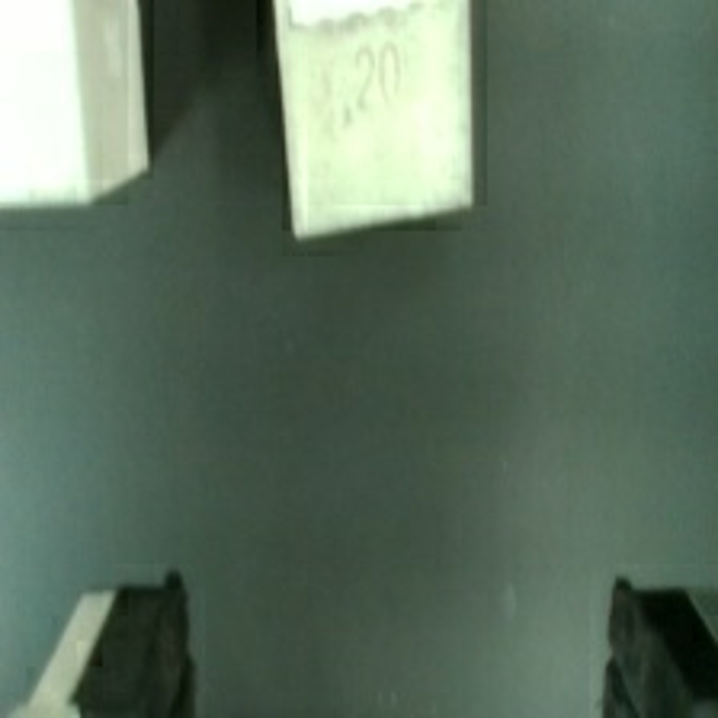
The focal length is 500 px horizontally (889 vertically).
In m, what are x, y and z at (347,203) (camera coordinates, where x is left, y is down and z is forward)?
(0.003, -0.014, 0.083)

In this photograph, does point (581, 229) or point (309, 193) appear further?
point (581, 229)

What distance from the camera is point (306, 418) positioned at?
122 mm

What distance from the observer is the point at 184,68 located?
4.19 inches

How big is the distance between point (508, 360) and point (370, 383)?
0.112 feet

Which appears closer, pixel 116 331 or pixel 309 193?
pixel 309 193

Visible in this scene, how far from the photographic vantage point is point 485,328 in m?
0.12

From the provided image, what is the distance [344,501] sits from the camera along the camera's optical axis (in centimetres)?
12.6

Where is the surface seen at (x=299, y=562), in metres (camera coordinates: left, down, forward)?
(0.016, 0.030, 0.128)

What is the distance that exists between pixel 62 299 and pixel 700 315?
151 millimetres

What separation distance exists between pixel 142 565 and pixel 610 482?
119 mm

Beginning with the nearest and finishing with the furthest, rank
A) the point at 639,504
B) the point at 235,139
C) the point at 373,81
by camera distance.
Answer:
the point at 373,81 → the point at 235,139 → the point at 639,504

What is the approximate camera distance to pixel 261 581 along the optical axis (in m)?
0.13

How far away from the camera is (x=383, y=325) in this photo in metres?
0.12

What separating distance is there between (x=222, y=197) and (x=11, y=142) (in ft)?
0.14

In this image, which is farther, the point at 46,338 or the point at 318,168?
the point at 46,338

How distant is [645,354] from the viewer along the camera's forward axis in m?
0.13

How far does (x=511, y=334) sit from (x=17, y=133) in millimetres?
101

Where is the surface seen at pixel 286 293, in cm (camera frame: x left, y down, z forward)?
(1.8, -0.8, 11.6)

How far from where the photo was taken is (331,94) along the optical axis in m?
0.08

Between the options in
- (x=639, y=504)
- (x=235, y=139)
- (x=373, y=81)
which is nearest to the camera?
(x=373, y=81)

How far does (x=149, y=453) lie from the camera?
12.0 centimetres

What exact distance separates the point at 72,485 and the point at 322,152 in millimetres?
80
